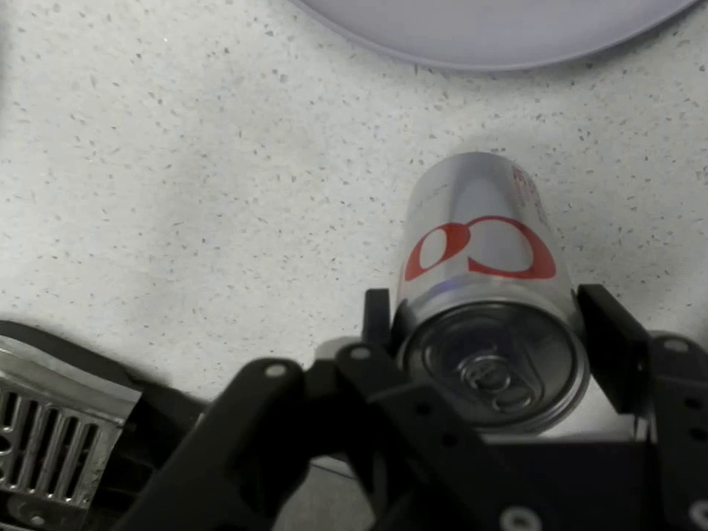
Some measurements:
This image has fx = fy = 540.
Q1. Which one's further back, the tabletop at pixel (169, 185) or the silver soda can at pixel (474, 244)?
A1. The tabletop.

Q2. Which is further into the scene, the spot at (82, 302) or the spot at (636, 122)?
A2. The spot at (82, 302).

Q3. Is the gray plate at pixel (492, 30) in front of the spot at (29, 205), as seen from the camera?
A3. Yes.

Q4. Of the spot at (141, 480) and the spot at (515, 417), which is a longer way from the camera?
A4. The spot at (141, 480).

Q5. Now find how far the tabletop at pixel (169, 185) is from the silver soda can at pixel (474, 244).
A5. 7.2 inches.

